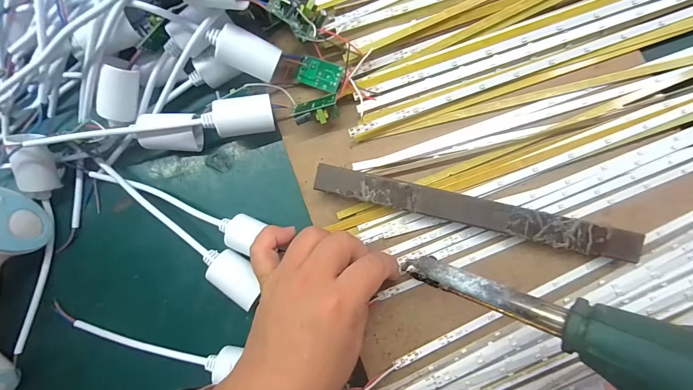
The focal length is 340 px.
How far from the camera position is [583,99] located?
0.792 feet

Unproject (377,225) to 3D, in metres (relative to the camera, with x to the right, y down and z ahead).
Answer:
(0.024, 0.023, 0.257)

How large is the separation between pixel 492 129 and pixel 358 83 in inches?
4.11

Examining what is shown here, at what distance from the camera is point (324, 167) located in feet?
0.81

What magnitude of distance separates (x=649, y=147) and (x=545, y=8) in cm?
12.0

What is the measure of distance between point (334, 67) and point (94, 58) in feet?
0.56

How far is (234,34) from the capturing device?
0.786ft

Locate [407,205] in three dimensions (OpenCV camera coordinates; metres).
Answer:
(0.043, 0.007, 0.238)

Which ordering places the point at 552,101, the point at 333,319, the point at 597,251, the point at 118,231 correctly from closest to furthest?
the point at 333,319 → the point at 597,251 → the point at 552,101 → the point at 118,231

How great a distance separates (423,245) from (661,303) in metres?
0.15

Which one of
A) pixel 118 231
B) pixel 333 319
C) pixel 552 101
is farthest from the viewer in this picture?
pixel 118 231

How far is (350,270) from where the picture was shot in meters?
0.21

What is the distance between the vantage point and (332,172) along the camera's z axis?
24.6 cm

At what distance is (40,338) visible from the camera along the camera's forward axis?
11.54 inches

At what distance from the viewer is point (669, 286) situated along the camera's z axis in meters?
0.22

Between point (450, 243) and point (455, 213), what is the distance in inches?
1.09

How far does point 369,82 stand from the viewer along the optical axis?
0.831 ft

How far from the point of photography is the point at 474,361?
232mm

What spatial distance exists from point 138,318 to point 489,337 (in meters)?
0.28

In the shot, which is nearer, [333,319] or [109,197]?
[333,319]

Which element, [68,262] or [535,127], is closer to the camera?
[535,127]

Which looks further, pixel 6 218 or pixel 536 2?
pixel 6 218

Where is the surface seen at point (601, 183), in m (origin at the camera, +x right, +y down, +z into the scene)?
(0.178, -0.008, 0.237)
